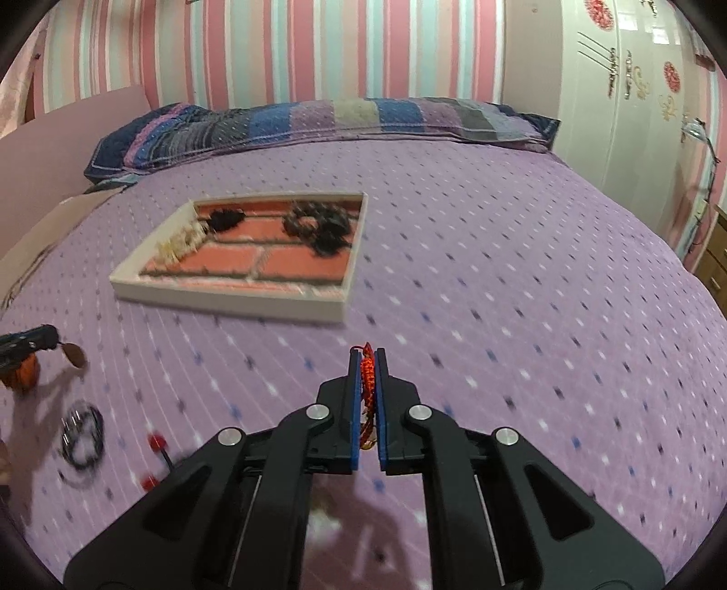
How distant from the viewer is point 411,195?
48.9cm

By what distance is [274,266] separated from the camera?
0.327 metres

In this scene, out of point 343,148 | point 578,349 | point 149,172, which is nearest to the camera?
point 578,349

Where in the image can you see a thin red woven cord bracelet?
(366,386)

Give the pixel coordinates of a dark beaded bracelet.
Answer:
(317, 225)

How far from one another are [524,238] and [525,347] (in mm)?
223

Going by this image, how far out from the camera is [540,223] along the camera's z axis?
42.1 centimetres

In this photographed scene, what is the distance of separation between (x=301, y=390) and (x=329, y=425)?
0.474 ft

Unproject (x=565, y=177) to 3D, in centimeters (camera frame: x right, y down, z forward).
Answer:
(67.1, -36.8, 69.6)

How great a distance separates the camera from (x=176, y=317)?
0.858 feet

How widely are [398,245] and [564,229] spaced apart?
1.078ft

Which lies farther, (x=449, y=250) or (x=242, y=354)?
(x=449, y=250)

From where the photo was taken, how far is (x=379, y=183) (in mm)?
536

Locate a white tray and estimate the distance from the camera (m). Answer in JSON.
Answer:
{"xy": [226, 304], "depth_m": 0.255}

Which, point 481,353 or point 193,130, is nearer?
point 481,353

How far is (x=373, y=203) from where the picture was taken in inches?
18.07

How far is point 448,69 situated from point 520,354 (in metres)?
1.673

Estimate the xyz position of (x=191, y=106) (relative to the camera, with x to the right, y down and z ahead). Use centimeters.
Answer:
(-99.6, -106.2, 115.0)

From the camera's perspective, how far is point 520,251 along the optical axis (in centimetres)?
35.0

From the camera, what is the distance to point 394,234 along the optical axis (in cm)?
38.1
